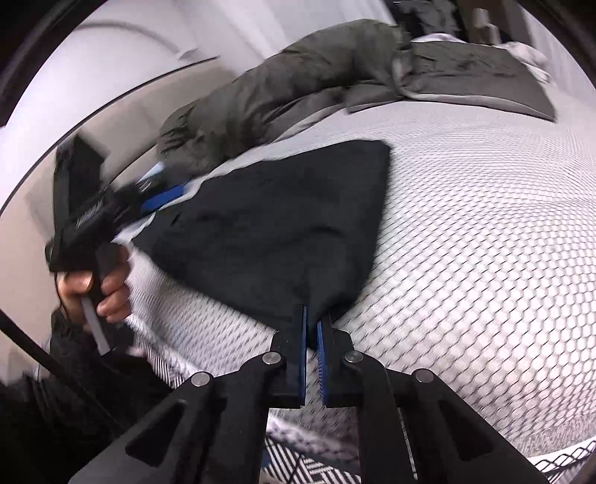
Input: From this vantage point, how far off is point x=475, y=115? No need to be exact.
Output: It's 30cm away.
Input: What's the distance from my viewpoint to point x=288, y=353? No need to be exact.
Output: I'd say 8cm.
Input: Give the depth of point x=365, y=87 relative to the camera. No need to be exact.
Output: I'd estimate 51cm.
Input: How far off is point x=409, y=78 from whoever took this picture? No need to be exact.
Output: That's 44cm.
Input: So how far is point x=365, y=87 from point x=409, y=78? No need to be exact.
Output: Around 13cm, point to point.
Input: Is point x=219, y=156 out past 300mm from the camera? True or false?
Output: true
